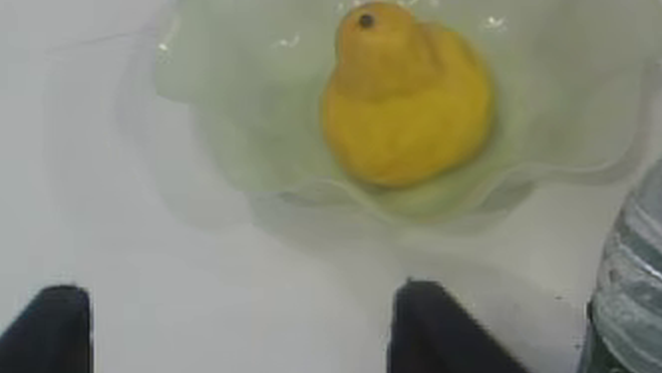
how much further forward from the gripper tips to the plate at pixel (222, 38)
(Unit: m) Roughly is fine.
0.35 meters
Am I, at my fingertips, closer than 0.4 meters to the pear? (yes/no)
Yes
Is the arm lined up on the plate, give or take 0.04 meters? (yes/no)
No
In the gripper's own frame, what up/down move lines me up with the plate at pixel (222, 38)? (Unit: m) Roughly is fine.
0.07 meters down
